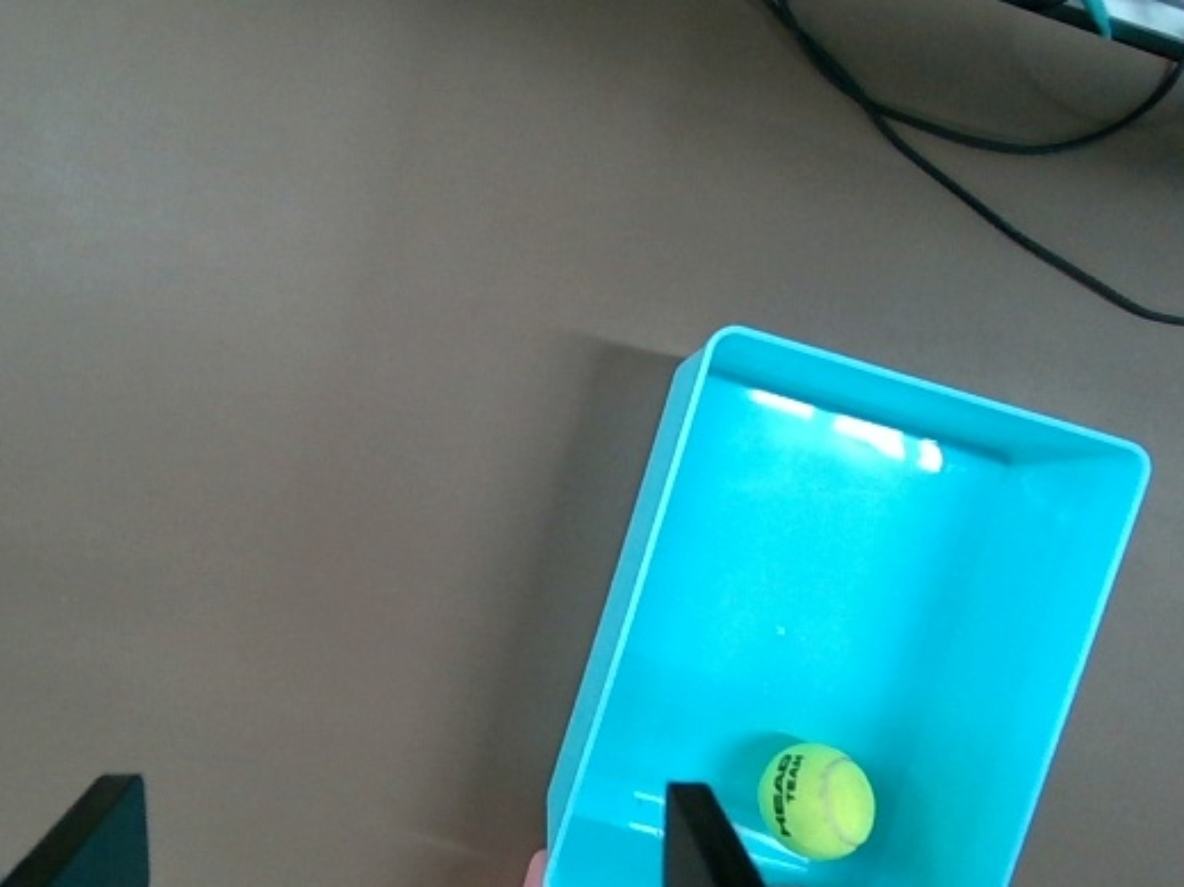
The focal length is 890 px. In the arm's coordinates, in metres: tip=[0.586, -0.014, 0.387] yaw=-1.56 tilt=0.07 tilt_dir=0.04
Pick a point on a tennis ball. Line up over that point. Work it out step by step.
Tennis ball: at (817, 801)
Spot straight below the gripper: (449, 546)
Offset right in the image ≈ 0.206 m
Offset up in the image ≈ -0.140 m
Image right, in the arm's axes = (cos(yaw), sin(yaw)) = (cos(-1.56), sin(-1.56)) = (0.011, -1.000)
Image up, in the arm's axes = (-sin(yaw), cos(yaw)) = (1.000, 0.011)
Move = offset right * image right + offset up * image up = 0.206 * (0.011, -1.000) + (-0.140) * (1.000, 0.011) = (-0.138, -0.208) m
New position = tip + move = (0.586, -0.014) + (-0.138, -0.208) = (0.448, -0.222) m
Distance to move = sqrt((-0.138)^2 + (-0.208)^2) = 0.250 m
Already lined up (within 0.02 m)? 0.250 >= 0.02, so no
